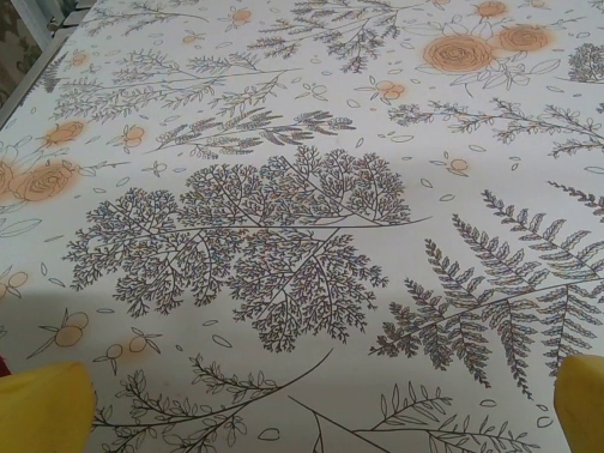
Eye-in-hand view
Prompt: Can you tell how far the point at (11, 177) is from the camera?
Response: ~10.0 inches.

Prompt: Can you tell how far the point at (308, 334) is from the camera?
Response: ~6.9 inches.

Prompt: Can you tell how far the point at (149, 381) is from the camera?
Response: ~6.8 inches.

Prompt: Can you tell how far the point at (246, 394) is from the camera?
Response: ~6.4 inches.

